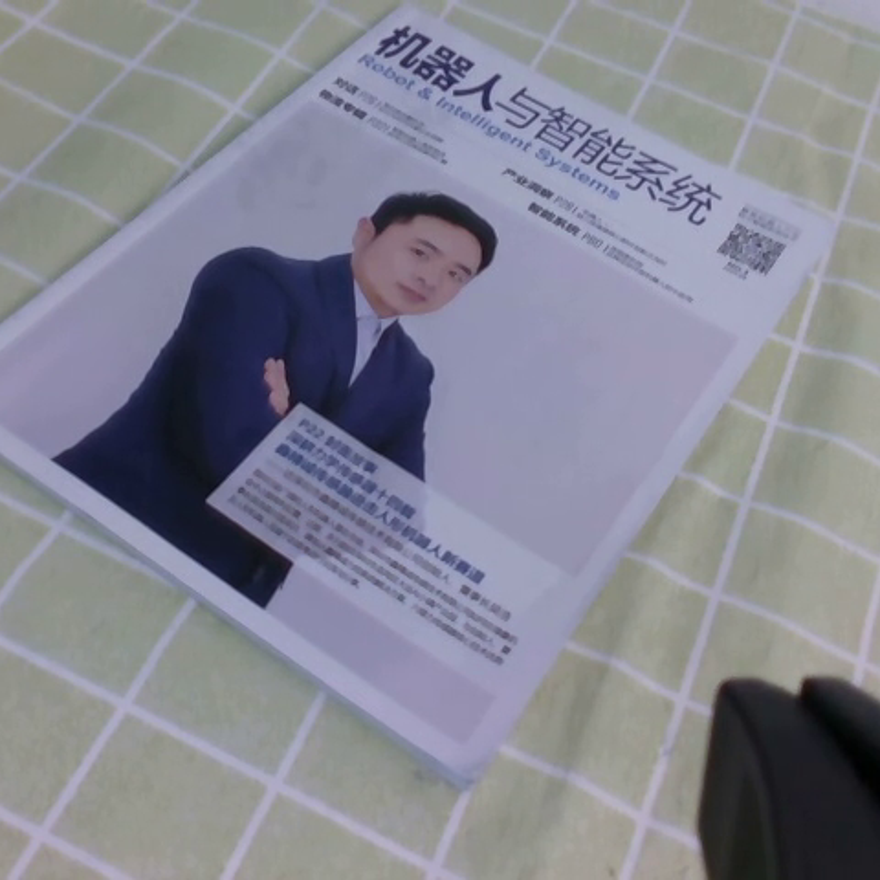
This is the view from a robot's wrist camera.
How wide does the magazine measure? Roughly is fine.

0.21 metres

